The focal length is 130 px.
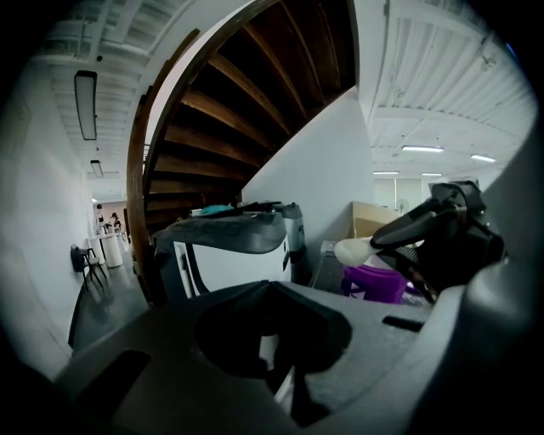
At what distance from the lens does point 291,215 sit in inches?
42.52

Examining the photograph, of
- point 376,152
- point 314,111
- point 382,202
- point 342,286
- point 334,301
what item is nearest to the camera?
point 334,301

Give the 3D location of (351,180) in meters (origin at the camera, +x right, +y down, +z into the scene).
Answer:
(0.904, -0.408, 1.236)

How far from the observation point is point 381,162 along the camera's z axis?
11.298 ft

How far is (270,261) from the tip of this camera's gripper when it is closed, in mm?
350

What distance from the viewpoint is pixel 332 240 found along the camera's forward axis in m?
1.420

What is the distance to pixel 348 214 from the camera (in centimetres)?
130.8

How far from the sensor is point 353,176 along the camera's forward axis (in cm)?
121.9

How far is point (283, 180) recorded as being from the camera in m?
1.542

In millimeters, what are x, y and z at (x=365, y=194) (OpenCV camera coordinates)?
(1052, -249, 1202)

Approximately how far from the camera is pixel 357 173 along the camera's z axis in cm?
119.6

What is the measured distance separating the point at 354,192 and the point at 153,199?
2.136 m

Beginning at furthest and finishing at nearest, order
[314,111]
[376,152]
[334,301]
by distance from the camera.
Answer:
[376,152]
[314,111]
[334,301]

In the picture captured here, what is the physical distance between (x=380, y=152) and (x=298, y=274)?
4.265 metres

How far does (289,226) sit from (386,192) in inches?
233.83

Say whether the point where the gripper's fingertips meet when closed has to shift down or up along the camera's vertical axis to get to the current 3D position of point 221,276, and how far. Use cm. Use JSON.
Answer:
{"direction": "down", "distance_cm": 14.6}

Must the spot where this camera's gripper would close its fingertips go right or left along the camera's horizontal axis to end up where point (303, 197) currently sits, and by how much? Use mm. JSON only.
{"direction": "right", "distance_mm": 406}

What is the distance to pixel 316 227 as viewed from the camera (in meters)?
1.483

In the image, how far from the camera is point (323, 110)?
116.1 cm

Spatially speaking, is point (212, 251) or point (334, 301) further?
point (212, 251)

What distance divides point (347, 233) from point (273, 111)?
4.848ft

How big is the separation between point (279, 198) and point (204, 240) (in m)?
1.307

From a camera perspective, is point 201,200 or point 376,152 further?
point 376,152

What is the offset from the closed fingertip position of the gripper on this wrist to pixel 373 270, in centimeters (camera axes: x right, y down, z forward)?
(17.5, 4.0, 6.8)

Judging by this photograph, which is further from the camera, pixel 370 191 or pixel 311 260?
pixel 311 260

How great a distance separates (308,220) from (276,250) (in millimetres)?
1128

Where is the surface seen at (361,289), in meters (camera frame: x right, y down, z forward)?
(0.179, 0.139, 0.197)
